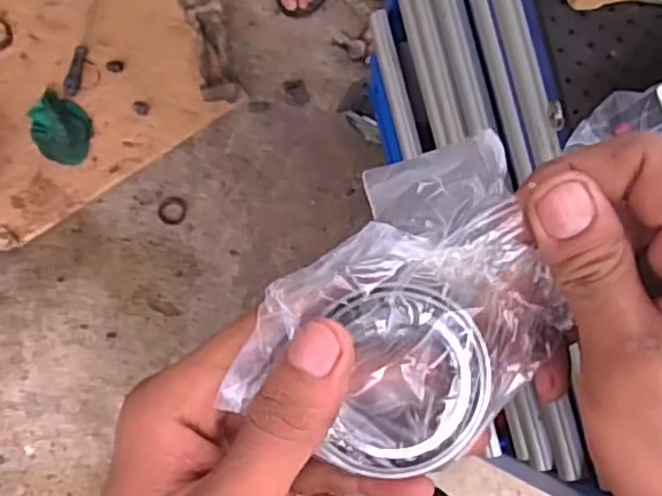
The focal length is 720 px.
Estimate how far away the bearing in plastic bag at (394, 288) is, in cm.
22.2
